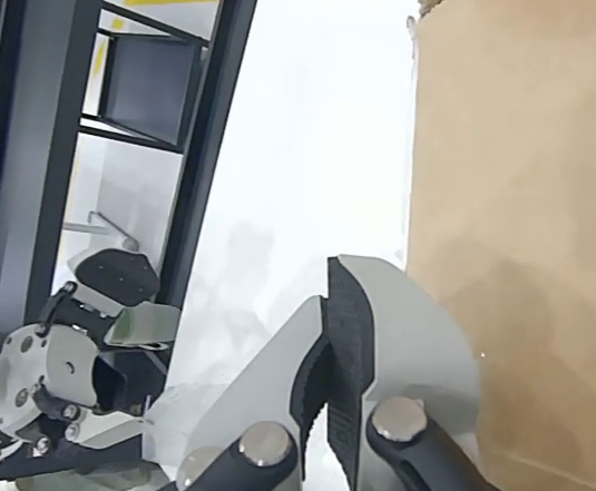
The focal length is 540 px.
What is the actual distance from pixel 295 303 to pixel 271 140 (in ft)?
0.498

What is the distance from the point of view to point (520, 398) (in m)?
0.123

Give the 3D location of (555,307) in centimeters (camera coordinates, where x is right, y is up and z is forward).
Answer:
(5.9, -1.6, 11.9)

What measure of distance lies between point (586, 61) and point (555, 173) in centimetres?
2.7

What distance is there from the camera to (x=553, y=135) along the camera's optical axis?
124 millimetres

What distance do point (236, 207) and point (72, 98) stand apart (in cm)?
24.0

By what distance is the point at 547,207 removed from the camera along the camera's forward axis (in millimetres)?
123

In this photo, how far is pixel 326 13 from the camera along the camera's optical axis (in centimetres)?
45.3

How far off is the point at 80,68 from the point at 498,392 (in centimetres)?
60.0

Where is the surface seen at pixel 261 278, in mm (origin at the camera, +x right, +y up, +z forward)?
(-36, -37, 488)

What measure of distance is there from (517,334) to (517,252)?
20mm

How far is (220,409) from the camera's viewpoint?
0.093 meters

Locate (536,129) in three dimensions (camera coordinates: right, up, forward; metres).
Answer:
(0.057, 0.027, 0.127)

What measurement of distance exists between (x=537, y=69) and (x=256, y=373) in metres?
0.099

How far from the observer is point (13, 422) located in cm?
33.8

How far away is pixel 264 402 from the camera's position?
9.4 cm

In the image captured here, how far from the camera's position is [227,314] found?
1.704 ft

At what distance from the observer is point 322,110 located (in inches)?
17.58
